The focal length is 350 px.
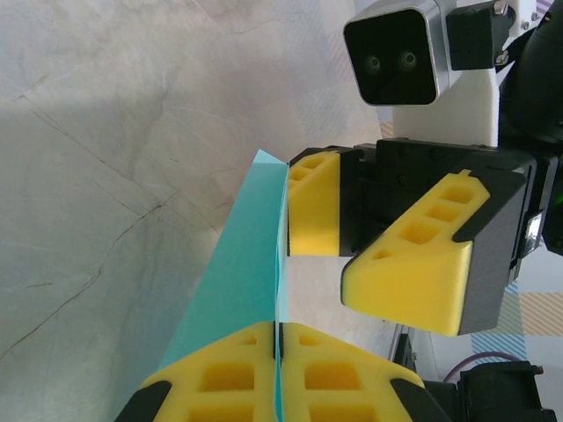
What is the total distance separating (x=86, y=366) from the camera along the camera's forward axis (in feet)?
0.353

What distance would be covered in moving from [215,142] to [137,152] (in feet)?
0.166

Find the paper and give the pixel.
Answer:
(236, 281)

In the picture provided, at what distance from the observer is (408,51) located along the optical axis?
135 mm

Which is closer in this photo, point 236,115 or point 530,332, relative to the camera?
point 236,115

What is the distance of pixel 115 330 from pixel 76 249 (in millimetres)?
31

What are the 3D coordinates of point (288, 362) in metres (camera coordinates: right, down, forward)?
(0.002, 0.030, 0.069)

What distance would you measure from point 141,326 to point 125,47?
10.9 cm

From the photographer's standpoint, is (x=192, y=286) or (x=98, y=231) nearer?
(x=98, y=231)

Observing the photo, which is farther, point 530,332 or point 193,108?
point 530,332

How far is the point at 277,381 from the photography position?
0.207 ft

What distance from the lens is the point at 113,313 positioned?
4.63 inches

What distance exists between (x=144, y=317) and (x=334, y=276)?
0.650 feet

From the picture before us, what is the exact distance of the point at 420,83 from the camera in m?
0.138

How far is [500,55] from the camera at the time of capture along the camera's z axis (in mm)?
132

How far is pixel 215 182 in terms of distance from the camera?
0.573ft

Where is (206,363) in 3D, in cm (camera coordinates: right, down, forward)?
(-1.4, 3.1, 6.9)

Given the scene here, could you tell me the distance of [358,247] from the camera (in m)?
0.203
